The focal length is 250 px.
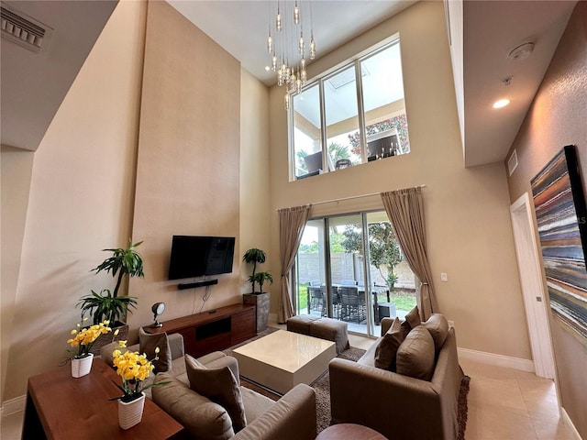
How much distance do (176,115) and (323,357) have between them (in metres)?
4.74

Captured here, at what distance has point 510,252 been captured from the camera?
3547mm

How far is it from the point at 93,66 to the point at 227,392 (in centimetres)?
467

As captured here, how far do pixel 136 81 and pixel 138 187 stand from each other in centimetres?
185

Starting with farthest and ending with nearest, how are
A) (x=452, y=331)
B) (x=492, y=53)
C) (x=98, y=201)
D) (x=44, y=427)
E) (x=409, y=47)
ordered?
1. (x=409, y=47)
2. (x=98, y=201)
3. (x=452, y=331)
4. (x=492, y=53)
5. (x=44, y=427)

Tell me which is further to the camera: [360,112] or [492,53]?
[360,112]

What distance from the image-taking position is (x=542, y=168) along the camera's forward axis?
2162 mm

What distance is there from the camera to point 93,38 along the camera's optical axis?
143 centimetres

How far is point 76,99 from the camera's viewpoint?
341 cm

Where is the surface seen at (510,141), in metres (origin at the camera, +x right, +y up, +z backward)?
(2.70, 0.98, -3.06)

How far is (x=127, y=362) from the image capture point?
52.7 inches

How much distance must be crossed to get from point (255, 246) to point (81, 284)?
10.8ft

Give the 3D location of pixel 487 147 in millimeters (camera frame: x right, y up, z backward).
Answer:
(2563, 963, -3238)

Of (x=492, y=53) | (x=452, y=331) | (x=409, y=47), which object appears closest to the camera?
(x=492, y=53)

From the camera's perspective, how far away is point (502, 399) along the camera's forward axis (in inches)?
106

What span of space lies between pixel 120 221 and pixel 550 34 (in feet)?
16.4

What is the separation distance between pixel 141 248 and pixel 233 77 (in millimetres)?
4397

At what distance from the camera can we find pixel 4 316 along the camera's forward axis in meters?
2.71

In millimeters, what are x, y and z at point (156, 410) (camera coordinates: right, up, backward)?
(-802, -1113, -1434)

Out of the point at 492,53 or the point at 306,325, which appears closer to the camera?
the point at 492,53

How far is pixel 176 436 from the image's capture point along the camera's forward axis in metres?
1.24

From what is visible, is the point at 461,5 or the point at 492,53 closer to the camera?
the point at 461,5

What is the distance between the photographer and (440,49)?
172 inches
